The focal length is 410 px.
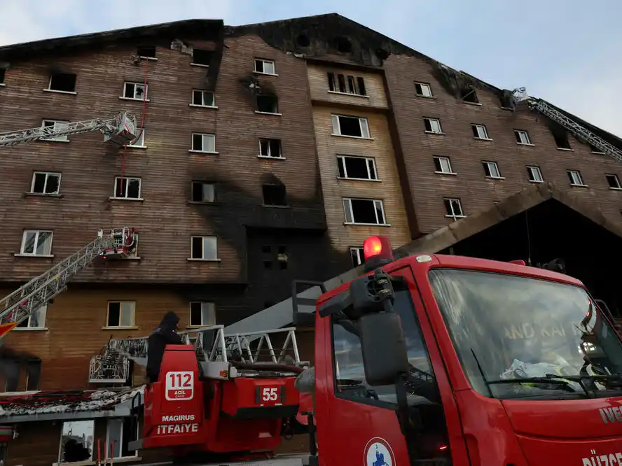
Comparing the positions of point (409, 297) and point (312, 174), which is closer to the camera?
point (409, 297)

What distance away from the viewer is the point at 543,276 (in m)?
3.68

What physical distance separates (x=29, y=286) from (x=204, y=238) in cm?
729

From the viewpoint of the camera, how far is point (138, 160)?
2048cm

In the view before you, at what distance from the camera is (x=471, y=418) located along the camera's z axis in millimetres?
2492

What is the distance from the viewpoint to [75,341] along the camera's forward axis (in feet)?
55.8

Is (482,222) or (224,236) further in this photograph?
(224,236)

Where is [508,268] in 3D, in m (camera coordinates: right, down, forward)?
(1.71, 0.31, 3.58)

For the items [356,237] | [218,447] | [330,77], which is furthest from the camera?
[330,77]

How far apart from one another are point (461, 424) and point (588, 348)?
148 cm

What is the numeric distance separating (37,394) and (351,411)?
16.1 metres

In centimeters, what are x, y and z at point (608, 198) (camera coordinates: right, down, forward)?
(2036, -238, 2838)

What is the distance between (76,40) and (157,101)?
5.45 meters

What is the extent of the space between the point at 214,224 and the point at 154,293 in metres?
4.28

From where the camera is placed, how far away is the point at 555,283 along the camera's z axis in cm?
373

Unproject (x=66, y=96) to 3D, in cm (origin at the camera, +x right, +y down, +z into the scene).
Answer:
(-1267, -705, 2104)

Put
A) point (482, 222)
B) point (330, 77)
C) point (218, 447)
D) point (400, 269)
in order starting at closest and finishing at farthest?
point (400, 269), point (218, 447), point (482, 222), point (330, 77)

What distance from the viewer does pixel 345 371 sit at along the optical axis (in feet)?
11.7

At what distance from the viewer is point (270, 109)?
24952 millimetres

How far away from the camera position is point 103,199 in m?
19.1

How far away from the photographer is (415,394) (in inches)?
114

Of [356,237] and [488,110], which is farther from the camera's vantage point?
[488,110]

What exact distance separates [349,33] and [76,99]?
18547 mm
